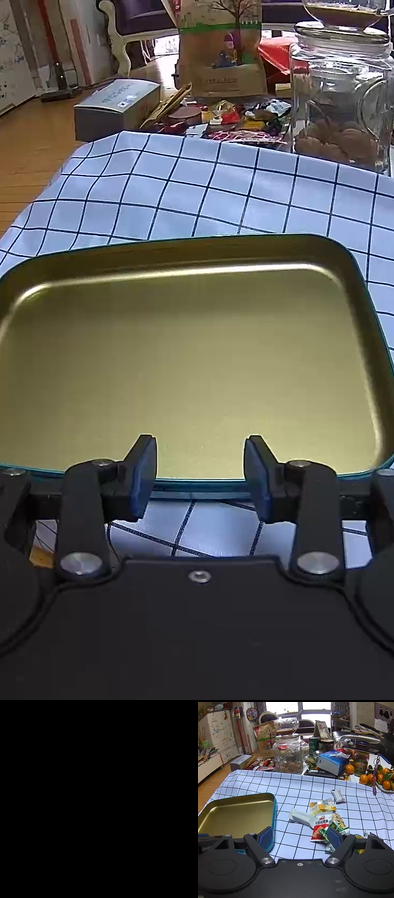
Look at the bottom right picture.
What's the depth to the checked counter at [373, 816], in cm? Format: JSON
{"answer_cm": 27.8}
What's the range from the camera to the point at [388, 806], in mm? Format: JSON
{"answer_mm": 297}
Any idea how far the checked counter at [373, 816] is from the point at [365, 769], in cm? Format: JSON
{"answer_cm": 25.7}
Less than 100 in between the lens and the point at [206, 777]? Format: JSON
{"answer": true}
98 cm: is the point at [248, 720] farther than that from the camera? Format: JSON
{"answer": true}
